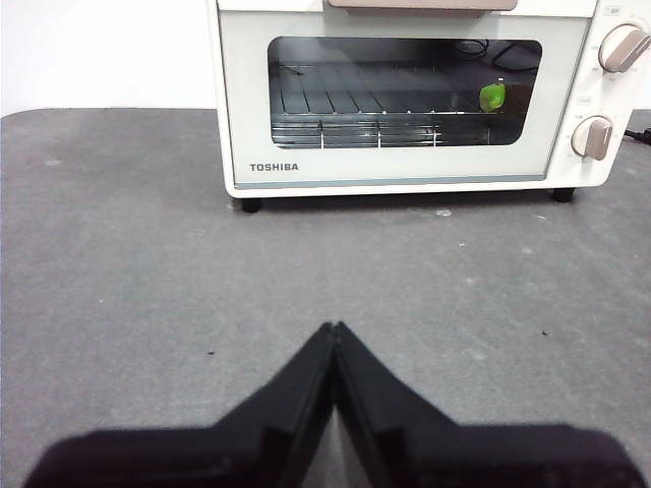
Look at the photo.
Camera-to-point <301, 444> range? In cm, please. -> 8.0 cm
Give me the depth of point <477, 94>. In cm, please. -> 39.5 cm
How far is point <480, 303> from where the picture was taken? In cm, please. -> 33.7 cm
Work out how far point <538, 171> is from the camera's viewpoint. In cm, please. -> 43.8 cm
